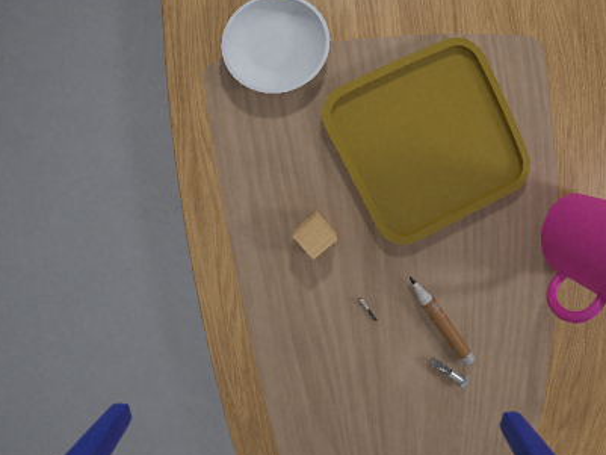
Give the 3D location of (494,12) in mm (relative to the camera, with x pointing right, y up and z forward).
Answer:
(170, 199, 302)

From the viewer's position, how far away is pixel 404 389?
0.371 meters

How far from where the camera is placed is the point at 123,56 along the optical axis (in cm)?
111.0

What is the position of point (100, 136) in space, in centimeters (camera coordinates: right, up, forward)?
(-64.4, 30.0, 115.9)

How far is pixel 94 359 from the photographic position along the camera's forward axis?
1310 mm

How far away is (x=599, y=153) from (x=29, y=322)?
1.735 metres

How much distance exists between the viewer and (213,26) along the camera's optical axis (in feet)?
1.036

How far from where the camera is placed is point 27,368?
4.397 ft

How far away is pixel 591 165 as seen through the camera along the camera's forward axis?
322mm

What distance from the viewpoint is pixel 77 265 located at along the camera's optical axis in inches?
48.92

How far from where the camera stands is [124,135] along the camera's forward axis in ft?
3.794

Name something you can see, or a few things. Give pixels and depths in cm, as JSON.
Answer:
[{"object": "mug", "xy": [593, 250], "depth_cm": 25.3}, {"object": "bowl", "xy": [275, 43], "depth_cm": 31.3}, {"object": "bolt", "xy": [449, 372], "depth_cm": 35.5}, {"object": "block", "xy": [315, 235], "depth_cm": 32.0}, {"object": "tray", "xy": [426, 139], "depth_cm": 32.4}, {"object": "marker", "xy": [443, 324], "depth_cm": 34.2}]
